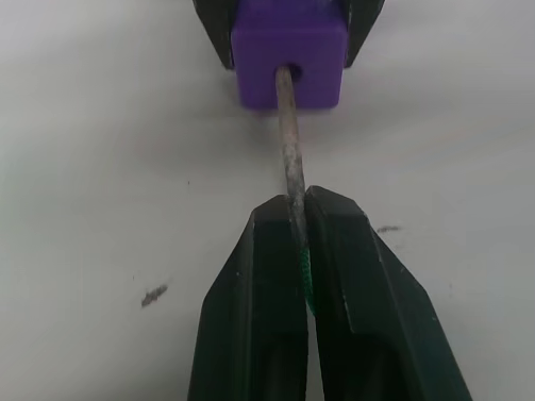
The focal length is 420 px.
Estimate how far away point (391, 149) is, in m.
0.119
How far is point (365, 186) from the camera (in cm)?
11.4
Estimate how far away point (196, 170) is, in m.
0.121
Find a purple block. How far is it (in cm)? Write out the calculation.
Location: (288, 21)
Edges: (232, 39), (347, 37)
Size in the image = √((347 - 232)² + (39 - 37)²) = 115 px
Physical size ≈ 2.9 cm
Distance = focal length × physical size / size in the image = 420 × 2.9 / 115 = 10.6 cm
